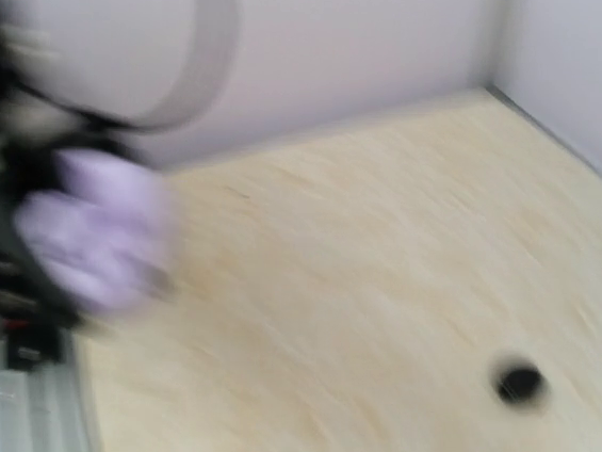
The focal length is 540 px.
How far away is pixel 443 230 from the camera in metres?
0.63

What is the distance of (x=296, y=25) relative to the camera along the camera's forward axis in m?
0.75

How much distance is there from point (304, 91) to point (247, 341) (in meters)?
0.45

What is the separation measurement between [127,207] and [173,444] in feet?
1.15

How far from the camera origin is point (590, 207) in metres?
0.65

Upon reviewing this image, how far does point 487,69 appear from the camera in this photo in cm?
91.8

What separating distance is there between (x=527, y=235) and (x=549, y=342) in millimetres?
160

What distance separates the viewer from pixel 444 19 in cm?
84.6

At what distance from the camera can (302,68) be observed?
0.80 m

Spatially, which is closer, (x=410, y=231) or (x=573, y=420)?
(x=573, y=420)

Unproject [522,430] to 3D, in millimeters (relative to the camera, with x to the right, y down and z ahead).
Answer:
(193, 177, 435)

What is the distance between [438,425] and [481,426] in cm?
3.8

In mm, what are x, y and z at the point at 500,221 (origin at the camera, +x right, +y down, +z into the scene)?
(243, -6, 639)

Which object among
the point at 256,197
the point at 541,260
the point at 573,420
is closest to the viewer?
the point at 573,420

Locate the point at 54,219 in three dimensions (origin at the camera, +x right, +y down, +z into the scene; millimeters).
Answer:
(-80, -2, 168)

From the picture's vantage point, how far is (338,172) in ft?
2.39

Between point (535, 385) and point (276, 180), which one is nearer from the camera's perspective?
point (535, 385)

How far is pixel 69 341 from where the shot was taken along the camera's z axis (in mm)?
531

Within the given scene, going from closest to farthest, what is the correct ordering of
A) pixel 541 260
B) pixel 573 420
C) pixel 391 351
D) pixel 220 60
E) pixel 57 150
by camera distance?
pixel 57 150
pixel 573 420
pixel 391 351
pixel 541 260
pixel 220 60

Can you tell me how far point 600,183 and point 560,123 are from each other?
6.23 inches

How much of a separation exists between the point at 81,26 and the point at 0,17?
0.51 meters

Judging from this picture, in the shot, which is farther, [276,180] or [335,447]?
[276,180]

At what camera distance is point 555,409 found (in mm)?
446
